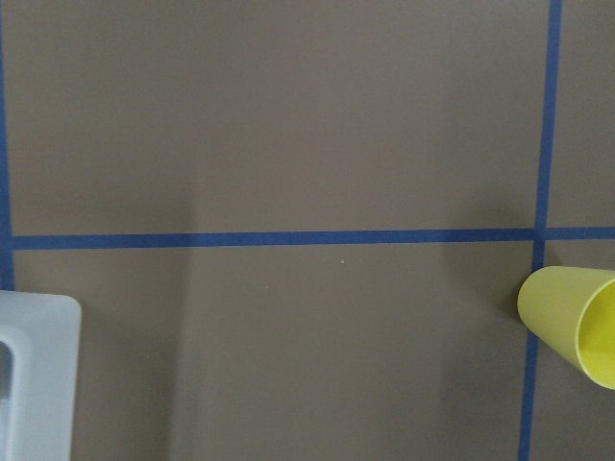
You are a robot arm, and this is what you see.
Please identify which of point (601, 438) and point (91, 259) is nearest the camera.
Point (91, 259)
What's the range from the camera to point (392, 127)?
13.0 inches
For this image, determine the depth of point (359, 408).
13.9 inches
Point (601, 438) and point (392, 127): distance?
12.7 inches
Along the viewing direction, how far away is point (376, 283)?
13.5 inches
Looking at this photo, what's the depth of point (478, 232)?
13.7 inches
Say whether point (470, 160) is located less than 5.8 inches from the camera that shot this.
Nope
